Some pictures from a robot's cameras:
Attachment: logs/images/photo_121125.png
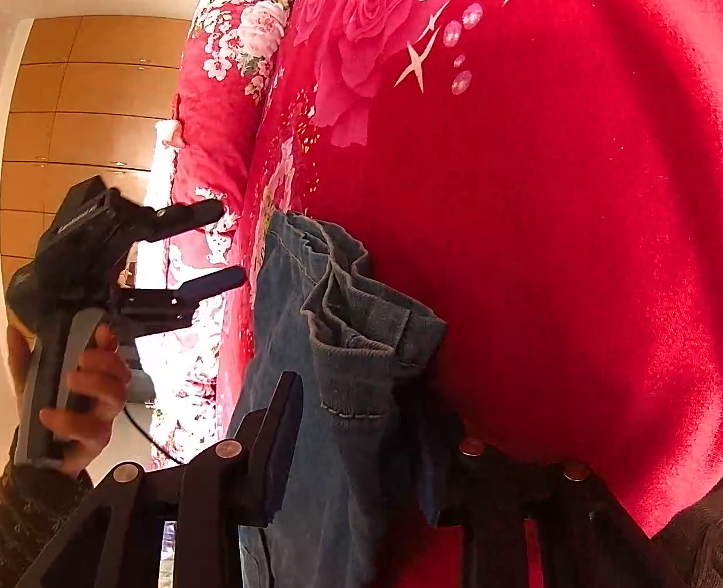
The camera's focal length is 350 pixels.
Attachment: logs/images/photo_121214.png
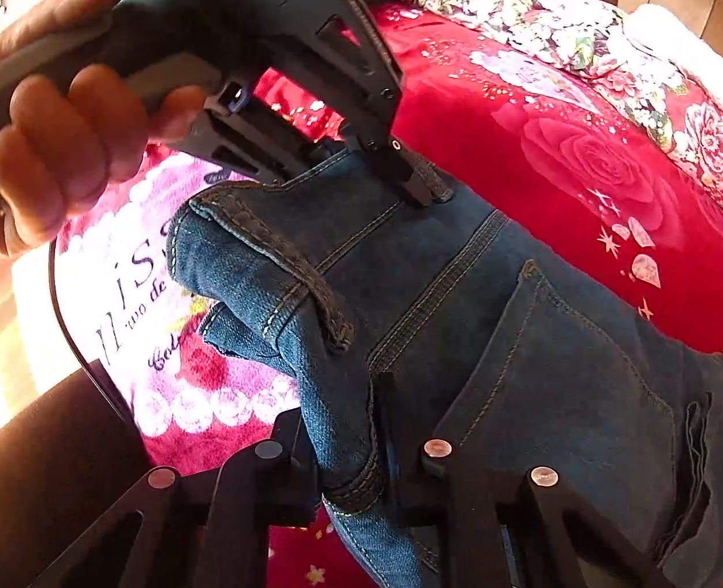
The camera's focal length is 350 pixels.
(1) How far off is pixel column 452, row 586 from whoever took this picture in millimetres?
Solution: It's 39 millimetres away.
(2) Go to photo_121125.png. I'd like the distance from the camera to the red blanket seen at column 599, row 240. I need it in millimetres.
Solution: Maybe 64 millimetres.
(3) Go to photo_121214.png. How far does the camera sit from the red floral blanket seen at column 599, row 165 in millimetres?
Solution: I'd say 300 millimetres.
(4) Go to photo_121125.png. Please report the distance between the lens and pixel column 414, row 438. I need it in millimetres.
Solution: The depth is 90 millimetres.
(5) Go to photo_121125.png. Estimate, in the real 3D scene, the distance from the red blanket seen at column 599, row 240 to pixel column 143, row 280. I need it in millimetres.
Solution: It comes to 862 millimetres.
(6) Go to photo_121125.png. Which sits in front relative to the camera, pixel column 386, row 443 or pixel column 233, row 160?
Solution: Pixel column 386, row 443 is closest.
